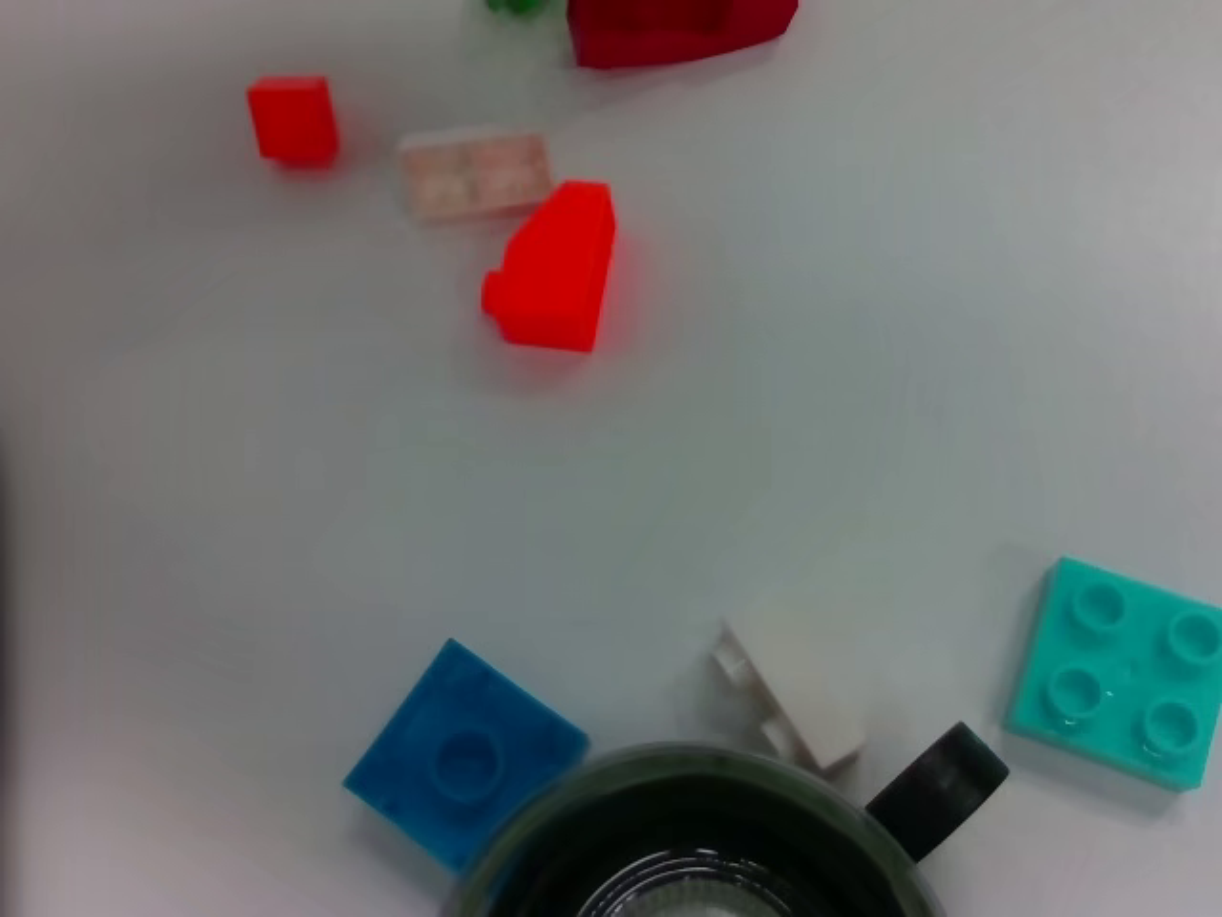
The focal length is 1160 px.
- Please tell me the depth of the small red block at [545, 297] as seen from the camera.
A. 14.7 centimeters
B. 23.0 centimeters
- B. 23.0 centimeters
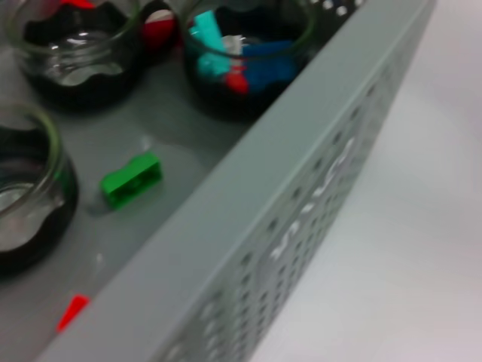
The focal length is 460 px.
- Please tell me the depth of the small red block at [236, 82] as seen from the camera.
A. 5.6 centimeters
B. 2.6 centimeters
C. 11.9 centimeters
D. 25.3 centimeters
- D. 25.3 centimeters
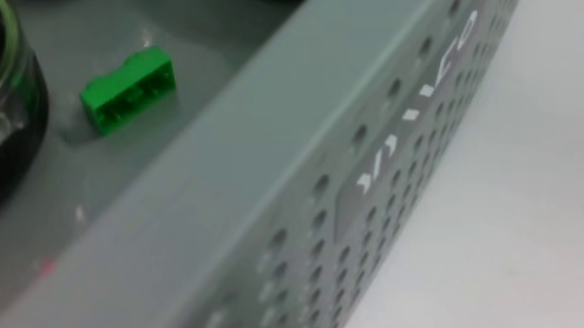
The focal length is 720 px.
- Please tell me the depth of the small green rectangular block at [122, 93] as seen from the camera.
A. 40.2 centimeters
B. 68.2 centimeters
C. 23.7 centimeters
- C. 23.7 centimeters
